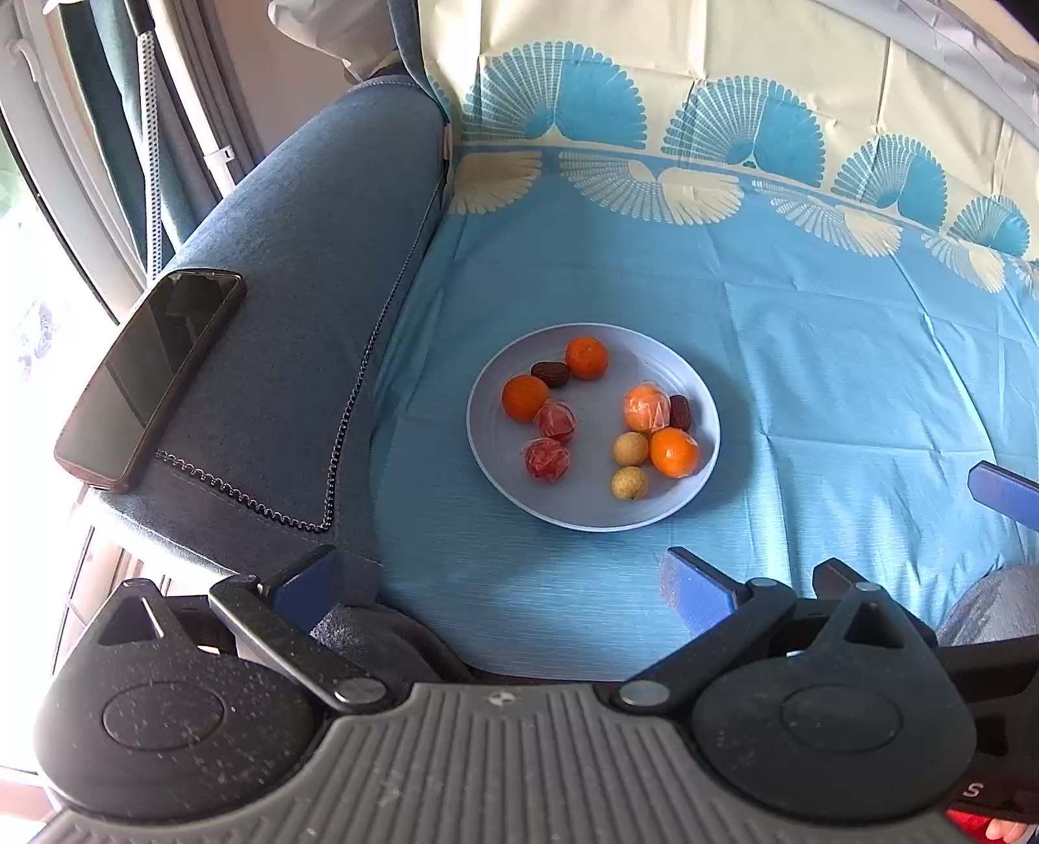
Which way should the black phone slide to reach the nearer side edge of the photo, right or left?
Answer:
left
Would a gripper starting at the right edge of the image have less or more risk of hitting the black phone than one at the left edge?
Answer:
less
